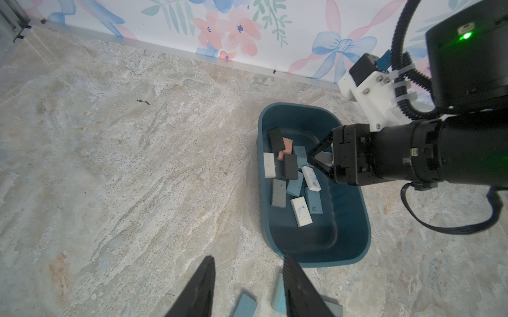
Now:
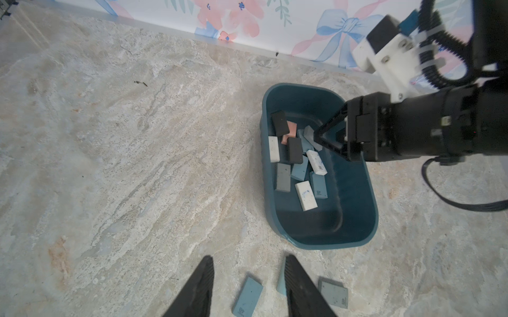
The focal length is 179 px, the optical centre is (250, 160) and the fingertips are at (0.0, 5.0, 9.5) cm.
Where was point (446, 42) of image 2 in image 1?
[417, 79]
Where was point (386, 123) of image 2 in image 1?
[366, 150]
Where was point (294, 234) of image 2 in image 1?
[288, 250]
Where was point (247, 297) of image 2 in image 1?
[241, 314]
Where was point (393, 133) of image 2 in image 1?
[372, 159]
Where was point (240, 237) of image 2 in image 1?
[236, 253]
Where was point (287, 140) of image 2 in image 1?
[283, 156]
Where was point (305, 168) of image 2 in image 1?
[300, 184]
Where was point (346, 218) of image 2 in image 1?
[341, 234]
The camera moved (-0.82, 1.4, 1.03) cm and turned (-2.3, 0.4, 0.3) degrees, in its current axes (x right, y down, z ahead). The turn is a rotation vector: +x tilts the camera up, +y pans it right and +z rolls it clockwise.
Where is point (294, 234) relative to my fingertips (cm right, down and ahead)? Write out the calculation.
Match in image 1: (288, 250)
Lens distortion: small
Without the rotation = (288, 250) rotated by (2.3, -0.4, -0.3) degrees = (286, 241)
Disparity in x = 286 - 294 = -8 px, too small to triangulate
Depth by eye ≈ 27.9 cm
Right of the camera ≈ 6.8 cm
Down from the camera ≈ 10.8 cm
From the fingertips = (right, down, depth) - fingertips = (6.8, 10.8, 27.9) - (0.0, 5.0, 9.5) = (6.8, 5.8, 18.4) cm
Between the fingers? no
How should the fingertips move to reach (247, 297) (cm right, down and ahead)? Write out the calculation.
Match in image 1: (241, 314)
Lens distortion: small
Without the rotation = (241, 314) rotated by (2.3, -0.4, -0.3) degrees = (241, 302)
Disparity in x = 241 - 247 = -6 px, too small to triangulate
Depth by eye ≈ 23.5 cm
Right of the camera ≈ -0.4 cm
Down from the camera ≈ 16.9 cm
From the fingertips = (right, down, depth) - fingertips = (-0.4, 16.9, 23.5) - (0.0, 5.0, 9.5) = (-0.4, 11.9, 14.0) cm
Between the fingers? no
